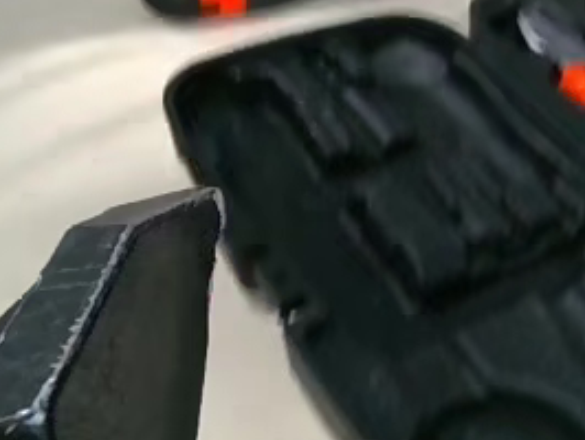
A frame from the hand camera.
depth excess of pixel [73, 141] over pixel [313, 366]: 93 millimeters
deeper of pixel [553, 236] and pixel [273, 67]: pixel [273, 67]
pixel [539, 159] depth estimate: 331 millimeters
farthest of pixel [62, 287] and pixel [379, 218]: pixel [379, 218]
